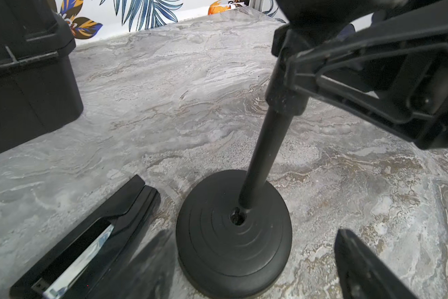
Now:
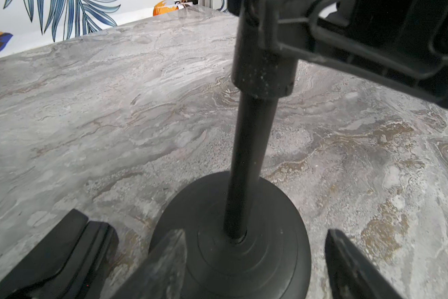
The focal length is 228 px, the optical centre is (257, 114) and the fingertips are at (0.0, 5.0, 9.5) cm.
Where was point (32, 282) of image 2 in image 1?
[111, 214]
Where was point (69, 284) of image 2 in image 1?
[131, 221]
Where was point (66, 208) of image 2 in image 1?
[130, 171]
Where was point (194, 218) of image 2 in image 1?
[211, 200]
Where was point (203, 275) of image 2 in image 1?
[211, 239]
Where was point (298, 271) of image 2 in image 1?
[277, 256]
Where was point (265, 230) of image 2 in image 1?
[260, 222]
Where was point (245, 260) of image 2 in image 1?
[241, 238]
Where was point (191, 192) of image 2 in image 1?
[214, 180]
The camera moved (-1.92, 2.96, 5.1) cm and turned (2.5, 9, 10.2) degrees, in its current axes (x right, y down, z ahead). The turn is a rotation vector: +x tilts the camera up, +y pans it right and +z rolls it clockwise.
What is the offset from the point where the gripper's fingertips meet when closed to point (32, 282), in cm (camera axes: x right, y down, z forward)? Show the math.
Same point in image 1: (111, 214)
Lens distortion: small
Without the rotation = (111, 214) rotated by (-2.5, -9, -10.2) degrees = (75, 271)
Disparity in x = 75 - 32 = 43 px
Pixels from centre = 75 - 257 = -182 px
Depth = (focal length * move right - pixels from centre * move ahead) / disparity = (228 * (-1.92) - (-182) * 5.1) / 43 = (-437.76 - (-928.2)) / 43 = 490.44 / 43 = 11.4 cm
Right of the camera: about -11.3 cm
Down from the camera: about 7.9 cm
From the fingertips = (right, down, depth) - fingertips = (-11.3, 7.9, 11.4) - (0.0, 5.0, 9.5) = (-11.3, 2.9, 1.9) cm
If I closed now, would that point be between the fingertips? no
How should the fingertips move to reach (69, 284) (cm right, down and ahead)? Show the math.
Same point in image 1: (131, 221)
Lens distortion: small
Without the rotation = (131, 221) rotated by (-2.5, -9, -10.2) degrees = (101, 272)
Disparity in x = 101 - 69 = 32 px
Pixels from centre = 101 - 257 = -156 px
Depth = (focal length * move right - pixels from centre * move ahead) / disparity = (228 * (-1.92) - (-156) * 5.1) / 32 = (-437.76 - (-795.6)) / 32 = 357.84 / 32 = 11.2 cm
Right of the camera: about -9.3 cm
Down from the camera: about 7.9 cm
From the fingertips = (right, down, depth) - fingertips = (-9.3, 7.9, 11.2) - (0.0, 5.0, 9.5) = (-9.3, 2.9, 1.7) cm
If I closed now, would that point be between the fingertips? no
